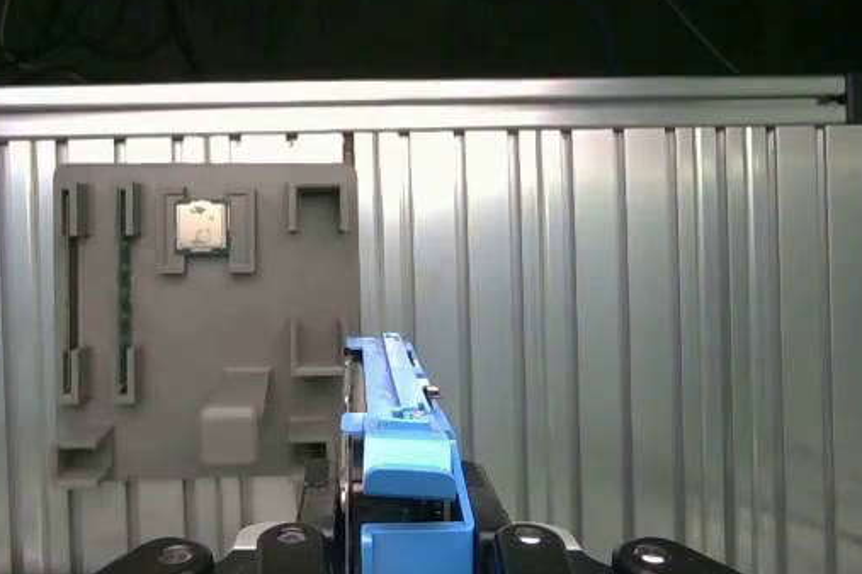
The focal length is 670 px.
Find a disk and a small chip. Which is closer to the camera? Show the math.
Disk: pixel (395, 403), depth ≈ 16.6 cm
Small chip: pixel (201, 225), depth ≈ 44.9 cm
Comparison: 16.6 < 44.9
Answer: disk
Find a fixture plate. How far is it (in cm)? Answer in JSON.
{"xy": [204, 325], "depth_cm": 46.0}
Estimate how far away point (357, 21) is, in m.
1.307
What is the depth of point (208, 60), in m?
1.288
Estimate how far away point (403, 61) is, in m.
1.316
